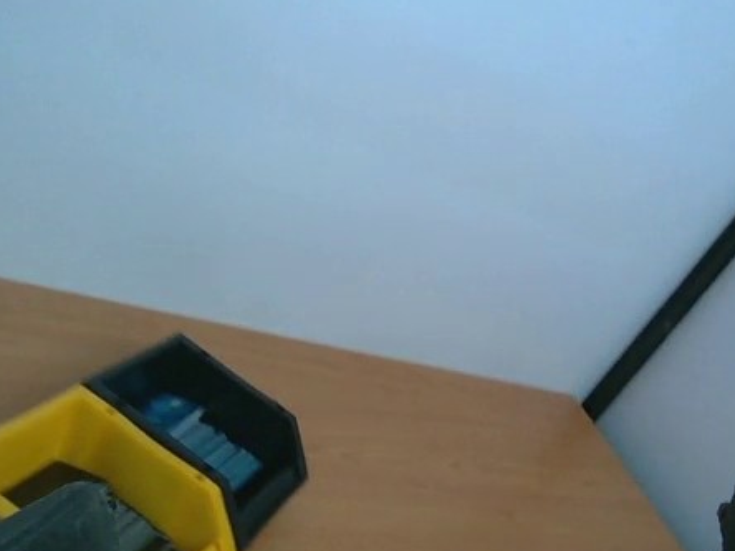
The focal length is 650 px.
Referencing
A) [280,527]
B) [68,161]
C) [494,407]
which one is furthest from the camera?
[494,407]

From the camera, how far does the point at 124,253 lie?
2.375ft

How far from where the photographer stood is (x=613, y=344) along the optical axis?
1.041 metres

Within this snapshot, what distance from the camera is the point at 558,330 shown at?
984mm

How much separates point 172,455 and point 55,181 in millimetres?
325

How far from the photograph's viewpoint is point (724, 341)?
93.4cm

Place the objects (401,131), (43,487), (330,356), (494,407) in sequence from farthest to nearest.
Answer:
(494,407)
(330,356)
(401,131)
(43,487)

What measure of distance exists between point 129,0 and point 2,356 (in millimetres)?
344

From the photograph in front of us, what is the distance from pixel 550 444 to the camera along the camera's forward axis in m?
0.910

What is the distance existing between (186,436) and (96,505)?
1.735ft

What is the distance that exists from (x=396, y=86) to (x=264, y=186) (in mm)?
179

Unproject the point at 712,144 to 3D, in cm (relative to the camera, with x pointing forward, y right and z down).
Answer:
(85.5, 47.0, -17.8)

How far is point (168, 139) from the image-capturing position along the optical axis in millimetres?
664

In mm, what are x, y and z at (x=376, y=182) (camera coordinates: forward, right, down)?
(754, 12, -107)

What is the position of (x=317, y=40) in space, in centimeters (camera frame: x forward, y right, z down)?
(64.5, -4.9, -23.2)

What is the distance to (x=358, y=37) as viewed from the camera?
0.653m

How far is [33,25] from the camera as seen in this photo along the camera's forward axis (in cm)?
57.9

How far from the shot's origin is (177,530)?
51.2 centimetres

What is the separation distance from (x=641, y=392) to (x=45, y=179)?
906 mm

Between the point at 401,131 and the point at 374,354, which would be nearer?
the point at 401,131

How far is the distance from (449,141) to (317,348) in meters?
0.314

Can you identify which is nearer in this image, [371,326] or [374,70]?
[374,70]

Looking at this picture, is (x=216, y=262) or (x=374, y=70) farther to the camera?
(x=216, y=262)
